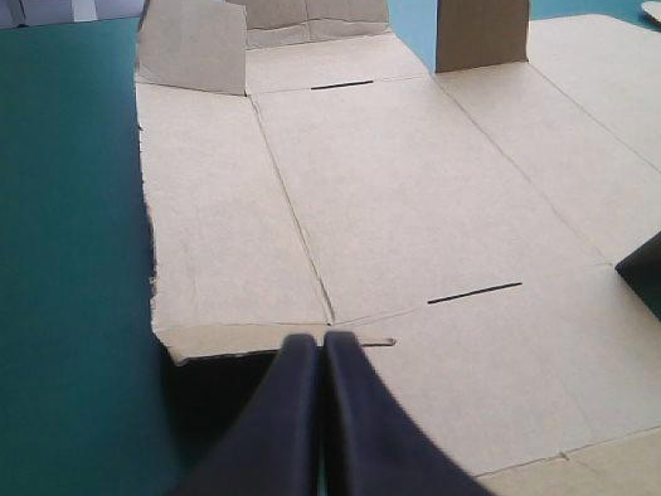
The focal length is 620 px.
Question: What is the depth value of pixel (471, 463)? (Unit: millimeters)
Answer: 288

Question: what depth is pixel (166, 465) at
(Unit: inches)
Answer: 11.1

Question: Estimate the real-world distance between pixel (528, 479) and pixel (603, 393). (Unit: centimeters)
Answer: 6.7

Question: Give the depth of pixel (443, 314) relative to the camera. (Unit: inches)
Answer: 14.0

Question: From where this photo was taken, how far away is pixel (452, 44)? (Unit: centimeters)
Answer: 57.7

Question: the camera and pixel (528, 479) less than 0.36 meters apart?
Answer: yes

